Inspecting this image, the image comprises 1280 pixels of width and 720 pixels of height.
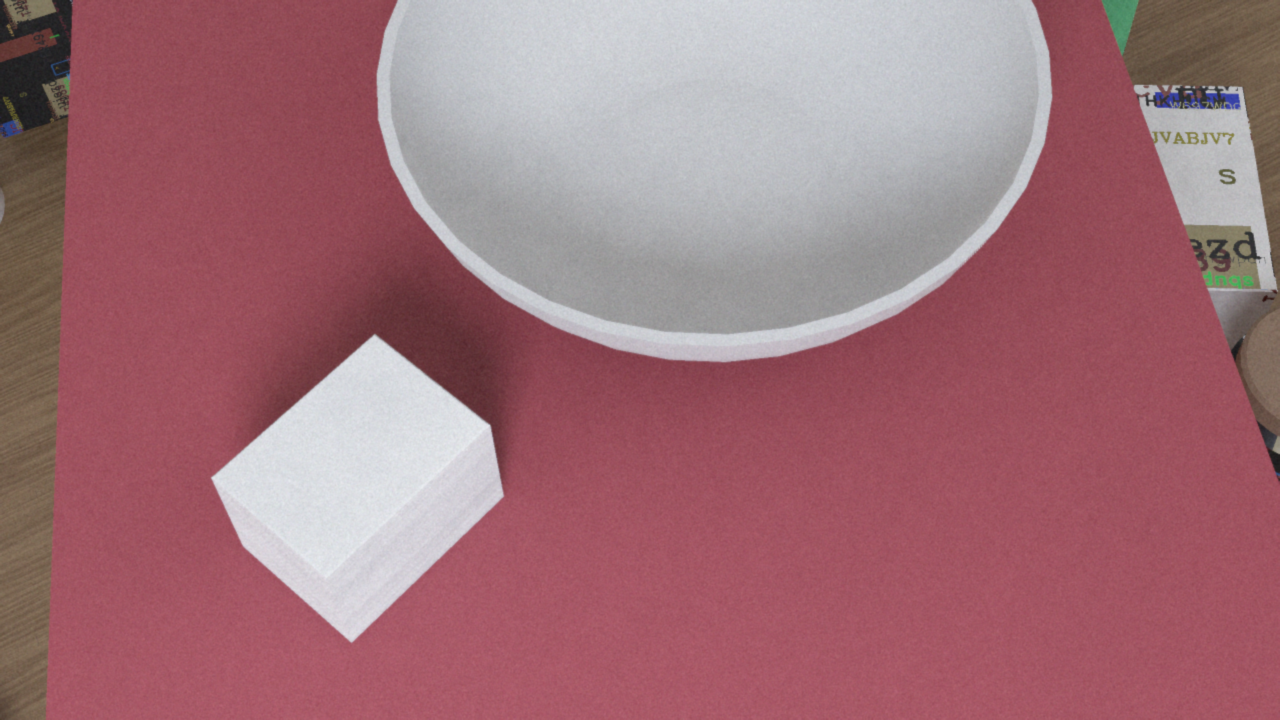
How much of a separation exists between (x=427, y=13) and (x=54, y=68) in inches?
23.52

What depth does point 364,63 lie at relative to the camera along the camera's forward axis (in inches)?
19.74

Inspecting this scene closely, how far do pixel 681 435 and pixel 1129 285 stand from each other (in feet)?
0.39

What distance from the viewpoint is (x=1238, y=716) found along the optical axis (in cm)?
39.6

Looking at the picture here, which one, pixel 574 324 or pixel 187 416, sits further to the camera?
pixel 187 416

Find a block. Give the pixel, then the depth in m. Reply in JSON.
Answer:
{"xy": [362, 485], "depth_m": 0.393}

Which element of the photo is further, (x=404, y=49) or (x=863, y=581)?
(x=404, y=49)

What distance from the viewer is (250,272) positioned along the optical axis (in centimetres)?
46.5

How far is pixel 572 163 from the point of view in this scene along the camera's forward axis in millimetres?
475

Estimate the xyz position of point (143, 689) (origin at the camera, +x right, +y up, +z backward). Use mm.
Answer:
(-109, -72, -406)

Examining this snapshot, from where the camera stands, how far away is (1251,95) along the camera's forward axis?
3.308 feet

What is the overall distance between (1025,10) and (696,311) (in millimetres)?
107

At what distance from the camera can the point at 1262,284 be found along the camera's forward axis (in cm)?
85.4

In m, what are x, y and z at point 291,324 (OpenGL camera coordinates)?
(-0.086, 0.009, -0.456)

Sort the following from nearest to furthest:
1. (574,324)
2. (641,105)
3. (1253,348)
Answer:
1. (574,324)
2. (641,105)
3. (1253,348)

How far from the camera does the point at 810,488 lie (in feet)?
1.40

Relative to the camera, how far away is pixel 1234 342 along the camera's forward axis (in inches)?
35.04

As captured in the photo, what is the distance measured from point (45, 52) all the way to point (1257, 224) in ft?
2.05
